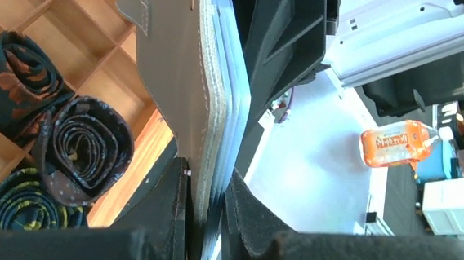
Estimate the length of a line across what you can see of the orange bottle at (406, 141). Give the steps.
Real size: about 10.0 cm
Opposite edges: (403, 121), (410, 162)
Size in pixels = sqrt((410 - 403)^2 + (162 - 121)^2) = 42 px
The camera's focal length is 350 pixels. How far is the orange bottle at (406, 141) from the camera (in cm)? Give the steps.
Distance = focal length * real size / size in pixels = 350 * 10.0 / 42 = 83.3 cm
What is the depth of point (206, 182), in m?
0.110
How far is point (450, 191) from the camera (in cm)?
345.7
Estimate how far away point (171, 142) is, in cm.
50.5
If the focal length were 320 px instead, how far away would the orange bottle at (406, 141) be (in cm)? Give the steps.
Distance = focal length * real size / size in pixels = 320 * 10.0 / 42 = 76.2 cm
